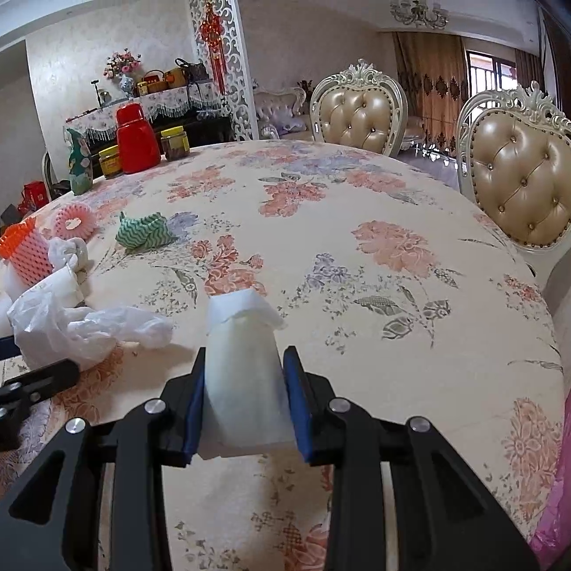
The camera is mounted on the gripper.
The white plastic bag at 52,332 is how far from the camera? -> From the viewpoint of this photo, the white plastic bag at 52,332 is 14.7 cm away.
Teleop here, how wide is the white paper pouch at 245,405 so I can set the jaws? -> The real width of the white paper pouch at 245,405 is roughly 3.0 cm.
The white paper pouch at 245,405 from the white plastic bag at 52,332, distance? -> A string stretched from the white paper pouch at 245,405 to the white plastic bag at 52,332 would measure 14.4 cm.
